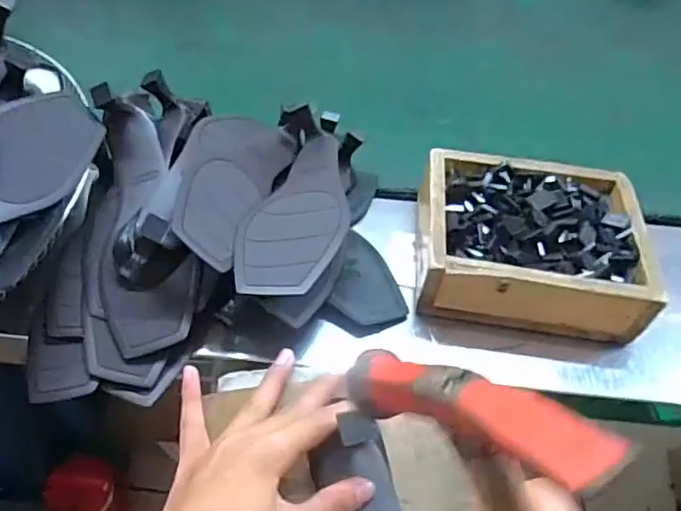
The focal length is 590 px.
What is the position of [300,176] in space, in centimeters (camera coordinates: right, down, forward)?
(-3.6, -7.0, 52.5)

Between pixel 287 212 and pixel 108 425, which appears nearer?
pixel 287 212

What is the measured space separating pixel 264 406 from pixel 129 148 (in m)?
0.273

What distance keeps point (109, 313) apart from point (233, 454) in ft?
0.587

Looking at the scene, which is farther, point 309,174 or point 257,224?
point 309,174

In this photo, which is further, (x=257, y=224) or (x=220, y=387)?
(x=257, y=224)

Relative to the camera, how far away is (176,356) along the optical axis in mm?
452

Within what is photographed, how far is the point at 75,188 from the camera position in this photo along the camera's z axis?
457 mm

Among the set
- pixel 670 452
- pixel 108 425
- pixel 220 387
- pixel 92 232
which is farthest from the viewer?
pixel 670 452

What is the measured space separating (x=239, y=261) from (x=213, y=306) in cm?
5.3

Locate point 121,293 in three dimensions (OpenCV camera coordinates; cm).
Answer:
(-17.3, 3.0, 45.7)

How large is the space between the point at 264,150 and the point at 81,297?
0.217 meters

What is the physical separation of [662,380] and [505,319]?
298 millimetres

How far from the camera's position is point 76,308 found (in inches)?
17.91

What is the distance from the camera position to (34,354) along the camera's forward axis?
1.452 feet

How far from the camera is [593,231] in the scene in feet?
1.651

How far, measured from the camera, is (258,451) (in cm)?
33.7

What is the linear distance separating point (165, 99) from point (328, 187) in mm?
183

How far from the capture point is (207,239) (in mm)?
433

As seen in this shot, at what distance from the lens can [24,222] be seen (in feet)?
1.429

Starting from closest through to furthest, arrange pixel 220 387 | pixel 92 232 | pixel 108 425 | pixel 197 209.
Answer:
1. pixel 220 387
2. pixel 197 209
3. pixel 92 232
4. pixel 108 425

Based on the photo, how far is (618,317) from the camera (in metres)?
0.478

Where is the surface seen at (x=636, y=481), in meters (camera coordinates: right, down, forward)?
(0.611, 0.469, 1.271)
